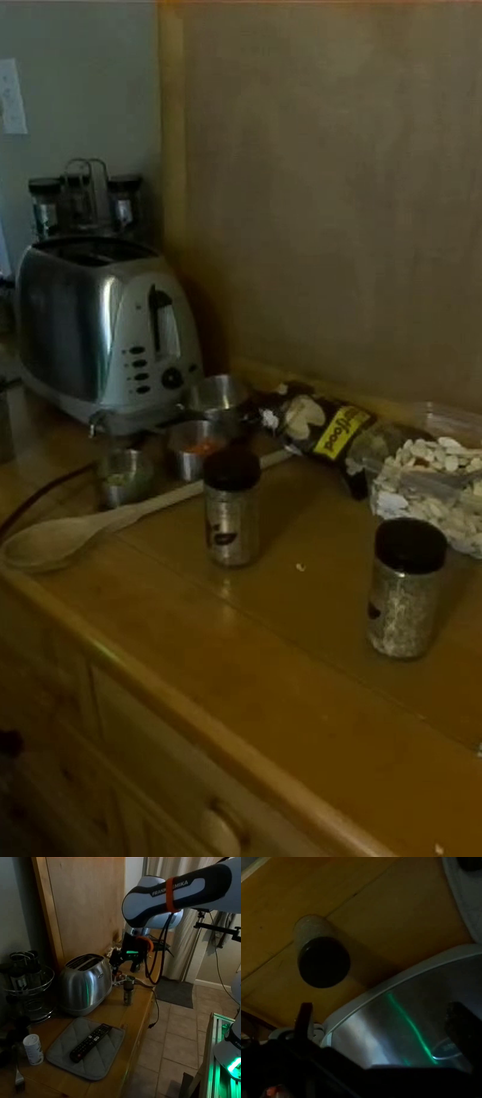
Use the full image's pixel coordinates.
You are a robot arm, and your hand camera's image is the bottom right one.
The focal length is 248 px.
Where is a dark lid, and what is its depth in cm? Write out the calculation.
Position in the image: (323, 961)
Opposite edges: (303, 980), (342, 945)
Apparent size = √((342 - 303)² + (980 - 945)²) = 52 px
Physical size ≈ 4.4 cm
Depth = focal length × physical size / apparent size = 248 × 4.4 / 52 = 21.0 cm
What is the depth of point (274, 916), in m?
0.273
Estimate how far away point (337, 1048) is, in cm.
29.5
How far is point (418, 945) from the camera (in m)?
0.318
